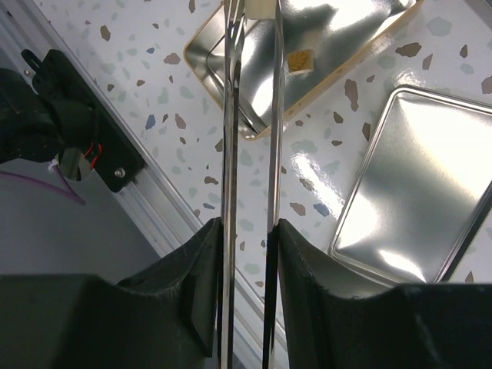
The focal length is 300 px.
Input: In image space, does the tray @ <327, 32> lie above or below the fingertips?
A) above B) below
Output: A)
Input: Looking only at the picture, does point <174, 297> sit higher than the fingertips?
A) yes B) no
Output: B)
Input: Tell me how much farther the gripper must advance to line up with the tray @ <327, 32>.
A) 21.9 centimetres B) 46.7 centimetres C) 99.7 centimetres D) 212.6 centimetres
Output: A)
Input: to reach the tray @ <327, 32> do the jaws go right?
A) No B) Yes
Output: B)
